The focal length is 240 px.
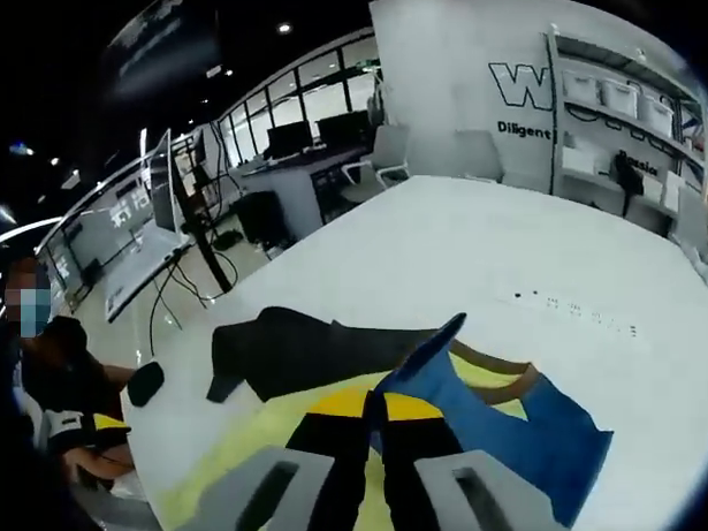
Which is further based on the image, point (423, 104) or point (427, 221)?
point (423, 104)

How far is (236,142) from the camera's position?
16.628 feet

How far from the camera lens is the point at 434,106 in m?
1.900

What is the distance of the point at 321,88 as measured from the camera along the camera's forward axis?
3.118 metres

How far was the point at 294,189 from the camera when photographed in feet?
6.828

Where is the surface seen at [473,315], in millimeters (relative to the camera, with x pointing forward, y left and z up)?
(294, -161, -66)

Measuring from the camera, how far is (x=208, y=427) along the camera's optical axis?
8.41 inches

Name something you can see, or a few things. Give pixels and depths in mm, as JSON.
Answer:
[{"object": "white back wall", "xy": [472, 96], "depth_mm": 1692}]

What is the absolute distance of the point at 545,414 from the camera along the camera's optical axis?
0.152m

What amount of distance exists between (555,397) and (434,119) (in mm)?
2474

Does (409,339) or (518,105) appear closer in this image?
(409,339)

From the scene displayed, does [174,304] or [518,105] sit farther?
[174,304]

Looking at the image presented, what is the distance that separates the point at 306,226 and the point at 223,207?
2.642 metres

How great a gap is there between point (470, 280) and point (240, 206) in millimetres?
2504

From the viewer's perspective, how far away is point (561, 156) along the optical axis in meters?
1.088

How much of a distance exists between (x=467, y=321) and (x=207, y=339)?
16.26 inches

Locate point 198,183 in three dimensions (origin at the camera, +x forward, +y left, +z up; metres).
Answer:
(2.231, 1.765, 0.945)

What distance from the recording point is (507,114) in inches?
63.57
